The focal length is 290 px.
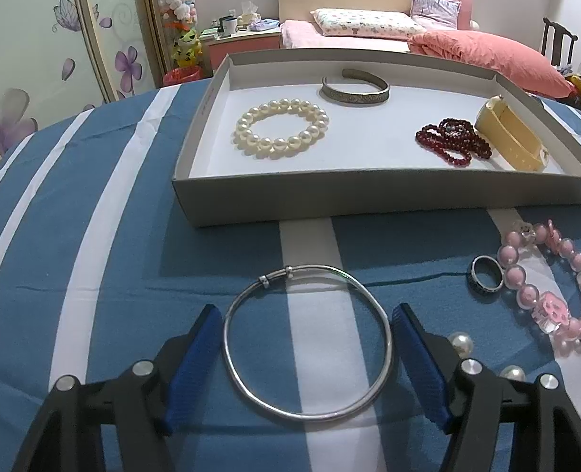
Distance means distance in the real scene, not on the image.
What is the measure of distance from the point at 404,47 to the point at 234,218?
163.5 cm

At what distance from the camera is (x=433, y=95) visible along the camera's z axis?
254 millimetres

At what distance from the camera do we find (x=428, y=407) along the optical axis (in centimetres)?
7.0

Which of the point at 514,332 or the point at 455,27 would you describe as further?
the point at 455,27

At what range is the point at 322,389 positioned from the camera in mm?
103

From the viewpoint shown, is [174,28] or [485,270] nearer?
[485,270]

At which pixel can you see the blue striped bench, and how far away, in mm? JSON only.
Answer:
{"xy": [72, 289], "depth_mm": 135}

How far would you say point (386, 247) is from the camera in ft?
0.47

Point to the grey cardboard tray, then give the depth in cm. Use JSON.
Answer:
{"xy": [386, 201], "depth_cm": 14.6}

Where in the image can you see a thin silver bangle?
(307, 346)

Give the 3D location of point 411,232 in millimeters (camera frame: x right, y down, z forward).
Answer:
(65, -2, 148)

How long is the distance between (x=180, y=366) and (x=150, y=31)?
2217mm

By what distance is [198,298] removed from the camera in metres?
0.13

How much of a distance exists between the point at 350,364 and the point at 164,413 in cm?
7.6

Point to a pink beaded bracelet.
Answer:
(552, 289)

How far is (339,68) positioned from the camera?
0.27m

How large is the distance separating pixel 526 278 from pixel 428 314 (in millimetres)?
72

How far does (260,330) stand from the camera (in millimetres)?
120

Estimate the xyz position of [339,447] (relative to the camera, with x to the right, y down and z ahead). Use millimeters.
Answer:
(17, 80, 88)

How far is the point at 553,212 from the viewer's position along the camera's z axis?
0.15 m
